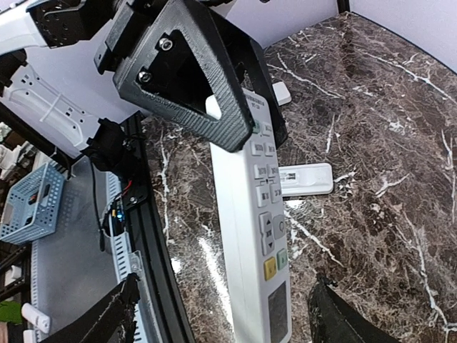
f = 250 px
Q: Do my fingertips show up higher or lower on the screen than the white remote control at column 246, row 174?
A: Lower
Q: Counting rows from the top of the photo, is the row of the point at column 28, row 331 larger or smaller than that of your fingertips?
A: Larger
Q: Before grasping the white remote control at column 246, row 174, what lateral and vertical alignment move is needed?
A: Right 10 mm; up 41 mm
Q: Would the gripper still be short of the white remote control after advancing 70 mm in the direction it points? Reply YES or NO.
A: NO
